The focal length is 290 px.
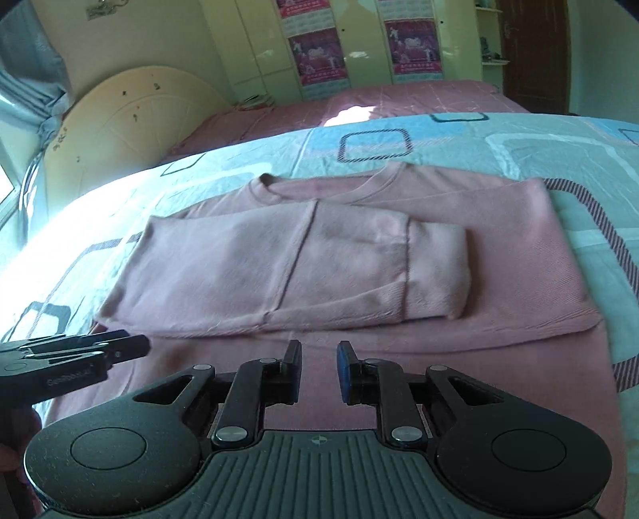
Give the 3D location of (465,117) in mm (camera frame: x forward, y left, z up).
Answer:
(413, -254, 270)

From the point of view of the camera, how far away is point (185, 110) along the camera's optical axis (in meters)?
1.591

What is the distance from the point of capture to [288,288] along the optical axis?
0.785ft

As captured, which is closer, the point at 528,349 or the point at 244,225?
the point at 528,349

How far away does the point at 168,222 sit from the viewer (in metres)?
0.383

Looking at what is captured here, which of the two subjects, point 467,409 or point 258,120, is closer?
point 467,409

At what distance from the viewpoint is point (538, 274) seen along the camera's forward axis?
0.183 m

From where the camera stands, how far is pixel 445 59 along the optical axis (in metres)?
1.683

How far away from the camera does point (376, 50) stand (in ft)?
5.761

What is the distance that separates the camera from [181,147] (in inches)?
59.18

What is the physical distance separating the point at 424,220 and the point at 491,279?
0.290 ft

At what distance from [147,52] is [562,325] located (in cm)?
213.2

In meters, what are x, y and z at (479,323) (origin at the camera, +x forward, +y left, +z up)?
(0.176, -0.107, -0.032)

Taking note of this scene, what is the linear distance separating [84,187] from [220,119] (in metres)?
1.099

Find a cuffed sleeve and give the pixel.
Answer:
(435,272)

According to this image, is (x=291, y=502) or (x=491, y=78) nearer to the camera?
(x=291, y=502)

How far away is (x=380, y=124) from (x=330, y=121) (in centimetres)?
82.0

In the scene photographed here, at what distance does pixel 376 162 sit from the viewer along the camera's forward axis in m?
0.363
